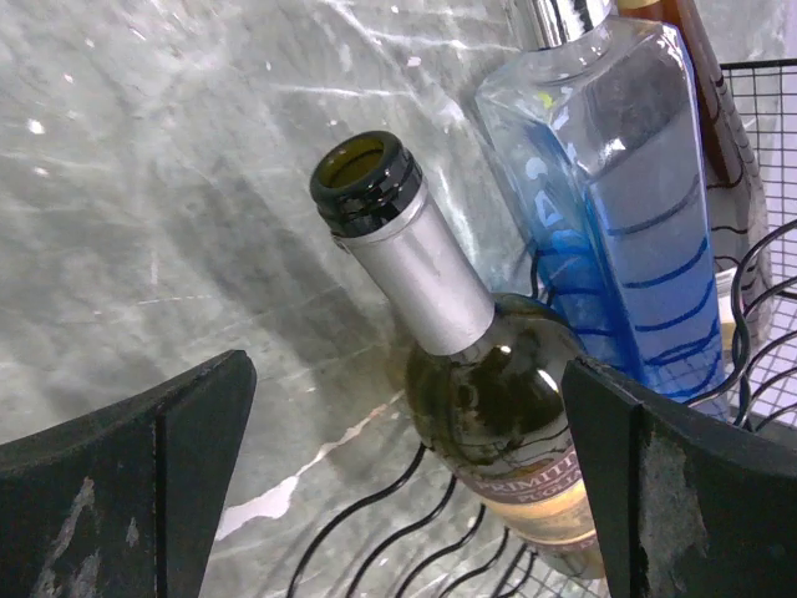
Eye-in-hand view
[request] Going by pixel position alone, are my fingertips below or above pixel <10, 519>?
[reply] Above.
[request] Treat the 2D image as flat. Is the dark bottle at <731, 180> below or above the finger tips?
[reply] Above.
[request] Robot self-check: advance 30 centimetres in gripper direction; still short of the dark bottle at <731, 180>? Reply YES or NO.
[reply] NO.
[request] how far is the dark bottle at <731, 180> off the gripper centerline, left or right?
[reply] 16.9 centimetres right.
